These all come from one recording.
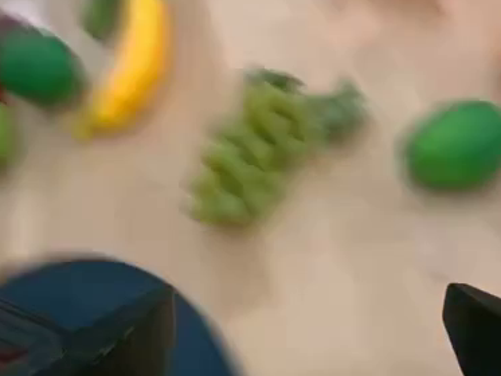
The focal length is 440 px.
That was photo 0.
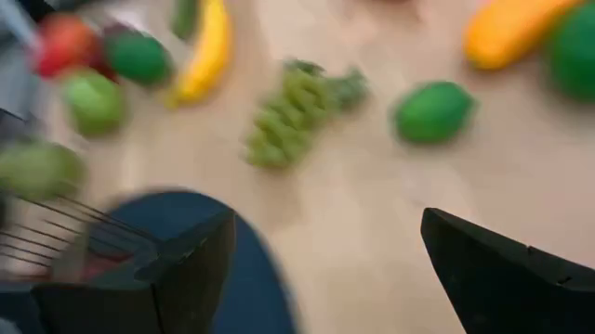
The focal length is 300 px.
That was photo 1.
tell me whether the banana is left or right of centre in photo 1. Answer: left
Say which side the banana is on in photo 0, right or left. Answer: left
